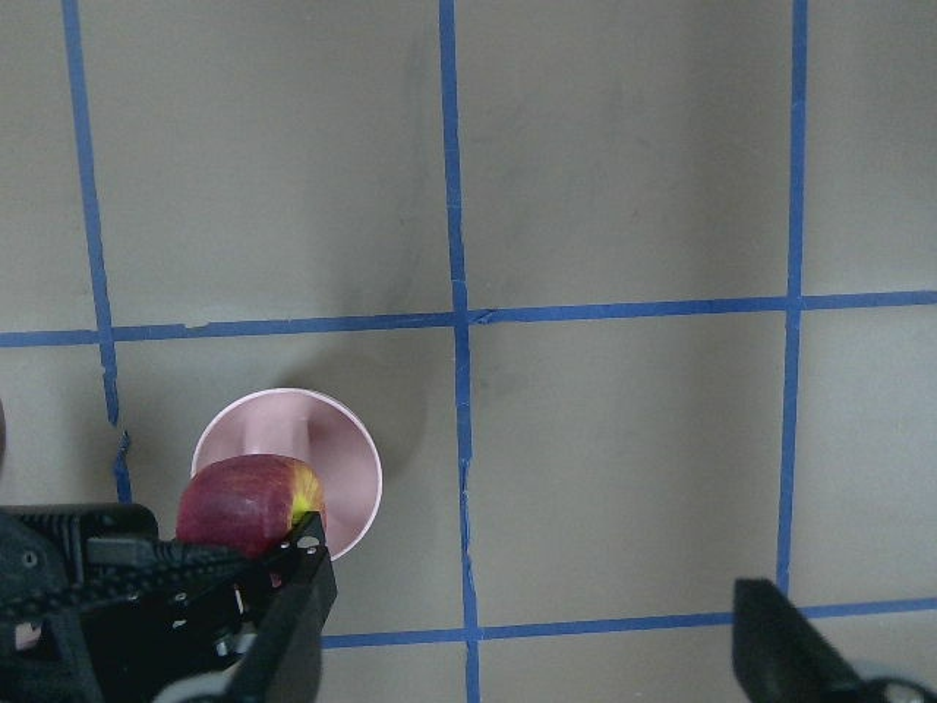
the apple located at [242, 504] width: 8 cm
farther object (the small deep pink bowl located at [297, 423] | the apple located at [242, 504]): the small deep pink bowl
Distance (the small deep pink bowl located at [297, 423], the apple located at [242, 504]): 13 cm
